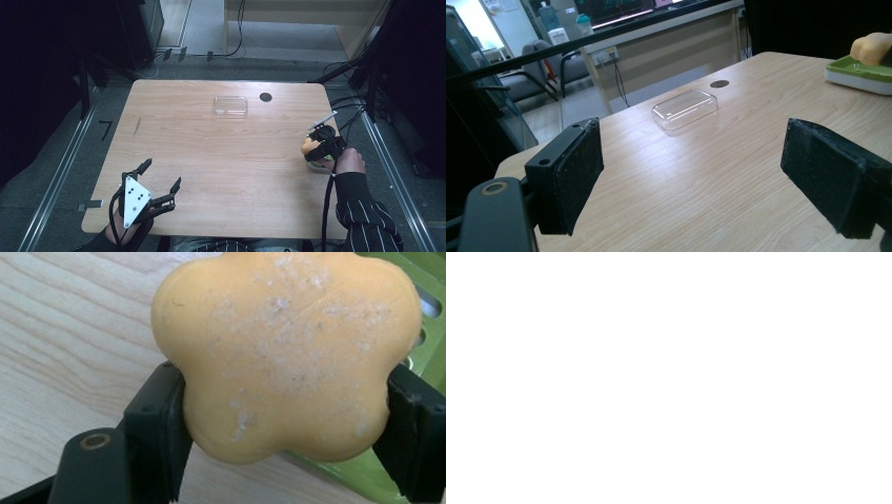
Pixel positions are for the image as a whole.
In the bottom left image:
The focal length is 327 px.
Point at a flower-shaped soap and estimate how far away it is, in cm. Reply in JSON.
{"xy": [283, 329], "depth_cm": 6.9}
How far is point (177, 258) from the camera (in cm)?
16.4
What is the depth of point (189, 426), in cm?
8.0
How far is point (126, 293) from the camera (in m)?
0.162
